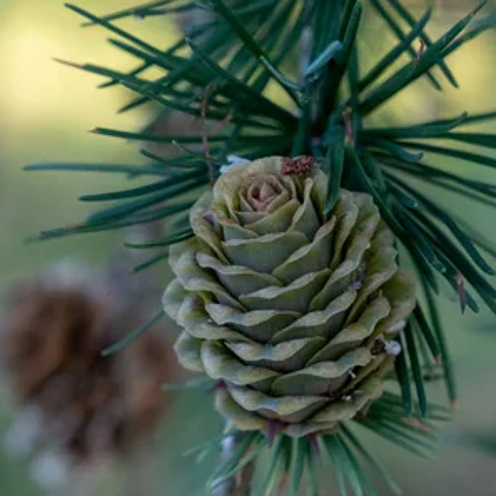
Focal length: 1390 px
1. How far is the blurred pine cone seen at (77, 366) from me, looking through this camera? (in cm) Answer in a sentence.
The camera is 18.6 cm from the blurred pine cone seen at (77, 366).
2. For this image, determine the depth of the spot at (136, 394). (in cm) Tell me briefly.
Estimated at 17.9 cm.
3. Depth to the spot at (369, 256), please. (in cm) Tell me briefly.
Roughly 10.5 cm.
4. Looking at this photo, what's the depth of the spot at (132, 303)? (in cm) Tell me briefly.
Looks like 19.0 cm.
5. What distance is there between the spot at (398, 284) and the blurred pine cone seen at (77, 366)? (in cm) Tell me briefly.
About 8.9 cm.
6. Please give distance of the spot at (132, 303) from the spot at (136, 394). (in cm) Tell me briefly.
Roughly 1.6 cm.
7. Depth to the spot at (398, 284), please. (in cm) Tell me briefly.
Roughly 10.5 cm.
